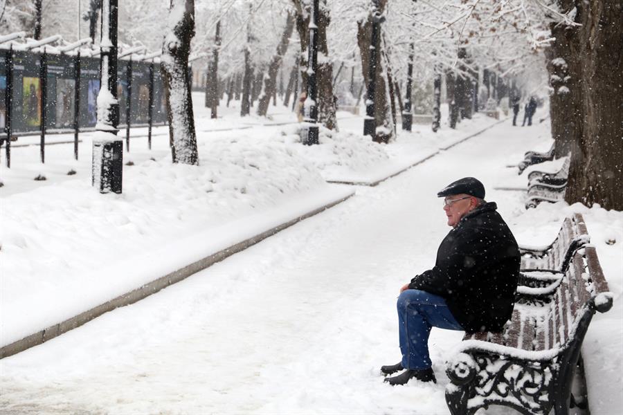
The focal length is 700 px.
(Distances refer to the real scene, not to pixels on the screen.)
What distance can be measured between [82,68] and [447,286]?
69.3ft

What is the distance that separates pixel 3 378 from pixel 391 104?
29.2m

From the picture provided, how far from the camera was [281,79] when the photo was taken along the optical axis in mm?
69000

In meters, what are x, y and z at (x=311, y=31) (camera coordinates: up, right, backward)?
(4.29, 0.01, -17.05)

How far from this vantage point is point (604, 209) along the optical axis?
1009cm

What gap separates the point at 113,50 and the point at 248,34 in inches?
1489

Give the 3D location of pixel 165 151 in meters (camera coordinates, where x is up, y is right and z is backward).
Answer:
(1.67, -4.32, -20.64)

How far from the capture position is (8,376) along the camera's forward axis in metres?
5.20

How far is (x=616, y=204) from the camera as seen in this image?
393 inches

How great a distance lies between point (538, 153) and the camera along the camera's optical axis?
64.2 feet

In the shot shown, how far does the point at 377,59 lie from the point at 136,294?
19.2m

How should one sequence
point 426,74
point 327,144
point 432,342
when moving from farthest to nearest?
1. point 426,74
2. point 327,144
3. point 432,342

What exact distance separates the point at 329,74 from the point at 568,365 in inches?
759

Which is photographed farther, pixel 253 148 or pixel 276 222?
pixel 253 148

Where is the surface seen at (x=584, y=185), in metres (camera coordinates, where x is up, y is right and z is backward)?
(0.33, 4.09, -10.47)

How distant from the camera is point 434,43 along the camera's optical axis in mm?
33688

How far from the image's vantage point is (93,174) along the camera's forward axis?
9562 mm

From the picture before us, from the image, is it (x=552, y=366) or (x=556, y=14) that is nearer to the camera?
(x=552, y=366)

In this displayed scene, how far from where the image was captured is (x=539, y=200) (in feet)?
40.9

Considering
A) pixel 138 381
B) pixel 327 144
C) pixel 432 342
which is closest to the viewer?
pixel 138 381

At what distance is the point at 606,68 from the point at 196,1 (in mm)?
13160

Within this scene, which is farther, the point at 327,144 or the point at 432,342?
the point at 327,144

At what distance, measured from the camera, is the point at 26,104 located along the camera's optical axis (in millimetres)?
21672
